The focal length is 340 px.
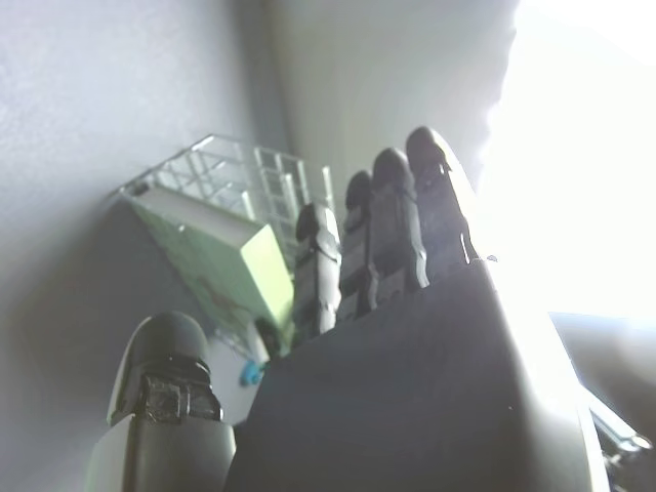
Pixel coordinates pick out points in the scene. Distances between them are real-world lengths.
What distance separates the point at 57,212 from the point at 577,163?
1.790ft

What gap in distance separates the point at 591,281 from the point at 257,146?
0.52 metres

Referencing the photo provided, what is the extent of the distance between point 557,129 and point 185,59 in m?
0.41

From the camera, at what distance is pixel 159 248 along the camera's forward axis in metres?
0.40

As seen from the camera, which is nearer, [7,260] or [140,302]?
[7,260]

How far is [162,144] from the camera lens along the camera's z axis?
35.3 centimetres

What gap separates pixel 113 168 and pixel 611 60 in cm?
49.7

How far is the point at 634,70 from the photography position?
12.73 inches

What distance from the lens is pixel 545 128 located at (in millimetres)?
387

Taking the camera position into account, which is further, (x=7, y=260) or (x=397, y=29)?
(x=397, y=29)

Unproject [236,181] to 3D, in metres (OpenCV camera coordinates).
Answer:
(-0.154, -0.107, 0.453)

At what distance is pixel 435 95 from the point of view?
0.40 meters

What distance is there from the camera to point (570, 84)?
351mm

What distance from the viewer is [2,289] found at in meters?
0.28

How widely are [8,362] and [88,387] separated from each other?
0.10 metres

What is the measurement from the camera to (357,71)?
0.42 metres

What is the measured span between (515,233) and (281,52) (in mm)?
398

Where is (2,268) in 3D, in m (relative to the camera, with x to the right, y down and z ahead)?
(-0.293, 0.005, 0.276)

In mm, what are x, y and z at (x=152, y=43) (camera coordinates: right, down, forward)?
(-184, -203, 309)

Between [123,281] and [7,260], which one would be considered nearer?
[7,260]

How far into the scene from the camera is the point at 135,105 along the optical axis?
12.48 inches
